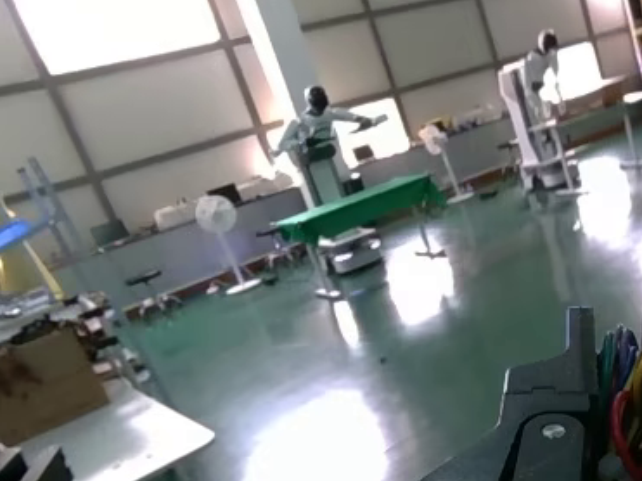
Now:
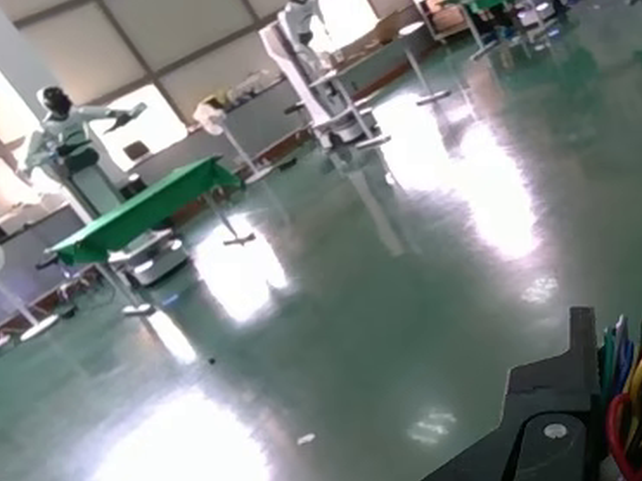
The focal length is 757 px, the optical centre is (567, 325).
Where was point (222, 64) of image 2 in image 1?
[455, 93]
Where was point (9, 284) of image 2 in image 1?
[231, 243]
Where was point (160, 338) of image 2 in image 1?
[339, 325]
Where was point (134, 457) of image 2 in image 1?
[295, 428]
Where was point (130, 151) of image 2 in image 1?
[358, 152]
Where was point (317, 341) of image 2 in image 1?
[481, 368]
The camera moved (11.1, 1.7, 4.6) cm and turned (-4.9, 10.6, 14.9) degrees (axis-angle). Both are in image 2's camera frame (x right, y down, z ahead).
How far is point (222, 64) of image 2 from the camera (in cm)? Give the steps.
Same point in image 1: (455, 93)
Lens distortion: small
Corrected for the turn = (455, 93) rotated by (4.9, -10.6, -14.9) degrees = (231, 65)
Shift in x = 231 - 222 = 9 px, too small to triangulate
Depth by eye ≈ 765.8 cm
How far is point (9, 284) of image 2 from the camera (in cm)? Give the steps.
Same point in image 1: (231, 243)
Lens distortion: too large to triangulate
Depth by eye ≈ 646.6 cm
